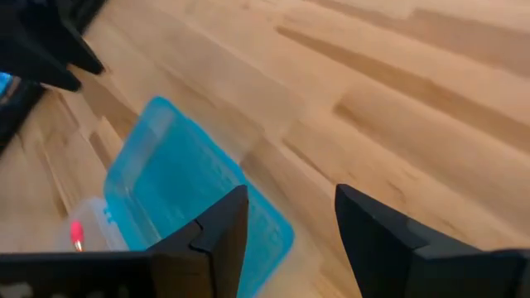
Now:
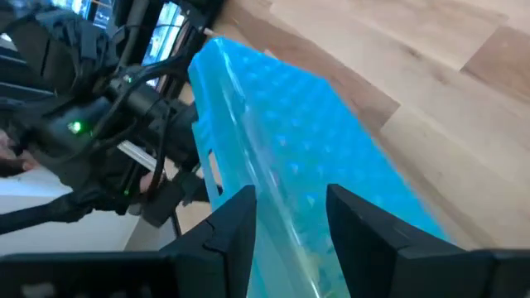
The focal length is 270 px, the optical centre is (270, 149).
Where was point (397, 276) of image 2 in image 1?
on the gripper
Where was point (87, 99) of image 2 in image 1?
out of view
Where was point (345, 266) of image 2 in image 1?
on the gripper
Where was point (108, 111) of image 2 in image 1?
out of view
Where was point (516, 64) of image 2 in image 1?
[266, 165]
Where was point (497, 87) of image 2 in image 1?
[257, 181]
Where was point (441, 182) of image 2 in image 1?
hidden
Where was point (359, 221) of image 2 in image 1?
on the gripper
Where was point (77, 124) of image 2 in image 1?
out of view
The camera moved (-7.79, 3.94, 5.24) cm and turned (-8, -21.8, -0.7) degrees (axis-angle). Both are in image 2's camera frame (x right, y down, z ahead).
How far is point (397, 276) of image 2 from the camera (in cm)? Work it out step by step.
In image 1: it moves with the camera, so can't triangulate
Depth by eye ≈ 5.9 cm
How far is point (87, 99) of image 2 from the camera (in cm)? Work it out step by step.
In image 1: out of view, so can't triangulate
Depth by eye ≈ 21.8 cm
